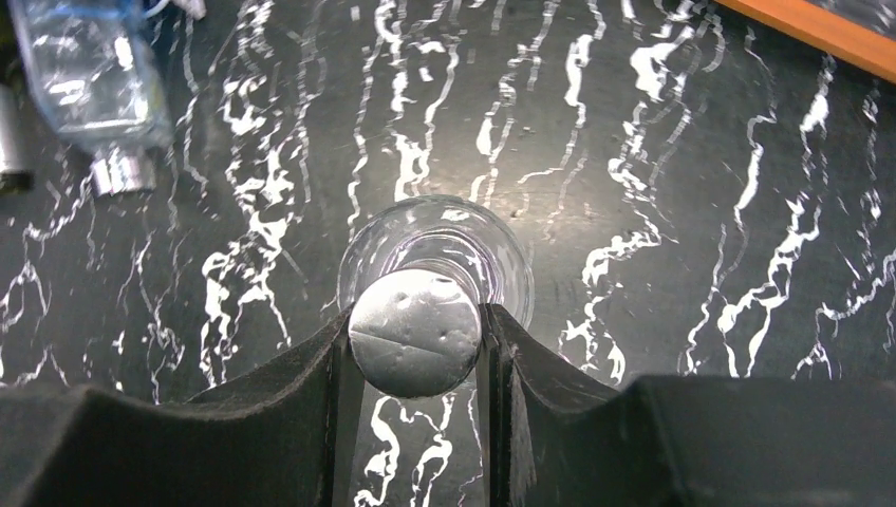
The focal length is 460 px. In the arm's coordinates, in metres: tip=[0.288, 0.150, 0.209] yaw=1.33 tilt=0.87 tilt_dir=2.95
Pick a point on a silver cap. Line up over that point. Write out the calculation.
Silver cap: pixel (415, 324)
Where the gripper would land: (424, 312)
Gap right in the image ≈ 0.001 m
Gap up in the image ≈ 0.000 m
Image right, in the arm's axes = (cos(yaw), sin(yaw)) = (cos(1.33), sin(1.33)) = (0.238, 0.971)
Image up, in the arm's axes = (-sin(yaw), cos(yaw)) = (-0.971, 0.238)
Move = gap right * image right + gap up * image up = 0.001 * (0.238, 0.971) + 0.000 * (-0.971, 0.238) = (0.000, 0.001) m
New position = tip + move = (0.288, 0.150) + (0.000, 0.001) = (0.288, 0.151) m
Length of the move = sqrt(0.000^2 + 0.001^2) = 0.001 m
Lined up already (within 0.02 m)? 0.001 < 0.02, so yes
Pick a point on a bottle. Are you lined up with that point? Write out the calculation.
Bottle: pixel (94, 79)
Where the gripper would land: (424, 312)
Gap right in the image ≈ -0.214 m
Gap up in the image ≈ 0.127 m
Image right, in the arm's axes = (cos(yaw), sin(yaw)) = (cos(1.33), sin(1.33)) = (0.238, 0.971)
Image up, in the arm's axes = (-sin(yaw), cos(yaw)) = (-0.971, 0.238)
Move = gap right * image right + gap up * image up = -0.214 * (0.238, 0.971) + 0.127 * (-0.971, 0.238) = (-0.174, -0.178) m
New position = tip + move = (0.288, 0.150) + (-0.174, -0.178) = (0.114, -0.028) m
Length of the move = sqrt((-0.174)^2 + (-0.178)^2) = 0.249 m
Lined up (within 0.02 m)? 0.249 >= 0.02, so no
